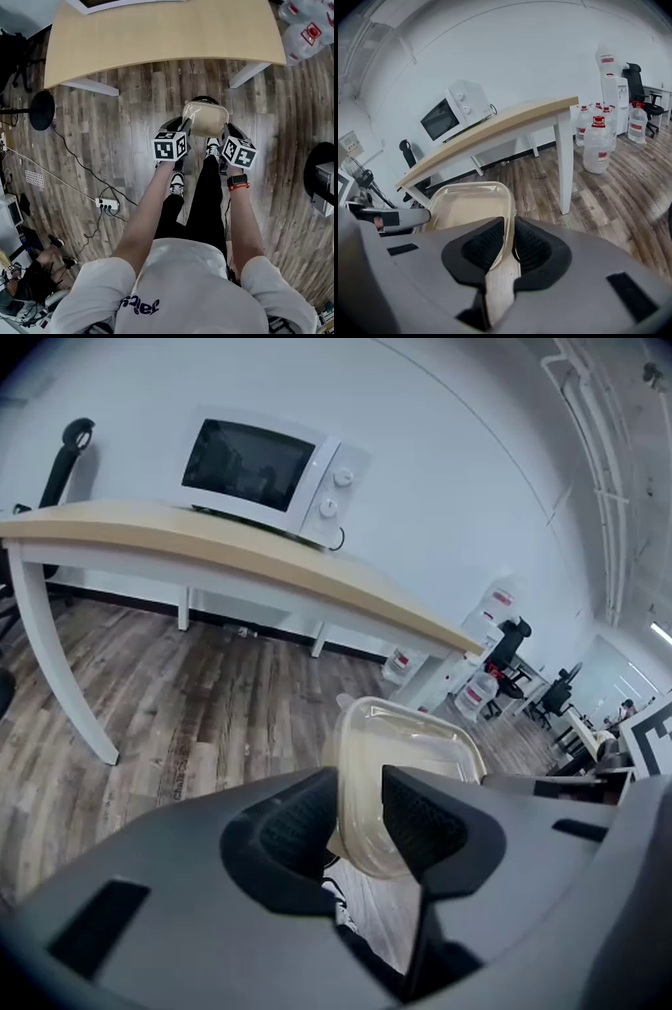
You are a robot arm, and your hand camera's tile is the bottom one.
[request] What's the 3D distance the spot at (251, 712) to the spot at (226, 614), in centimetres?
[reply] About 79.5 cm, straight-line.
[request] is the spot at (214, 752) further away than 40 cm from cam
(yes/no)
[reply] Yes
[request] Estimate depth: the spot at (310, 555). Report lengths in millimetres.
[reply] Roughly 322 mm from the viewpoint.
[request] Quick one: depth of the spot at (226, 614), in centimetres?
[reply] Close to 132.2 cm.
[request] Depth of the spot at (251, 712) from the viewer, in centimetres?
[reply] Somewhere near 96.4 cm.
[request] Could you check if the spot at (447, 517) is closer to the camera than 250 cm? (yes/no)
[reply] Yes
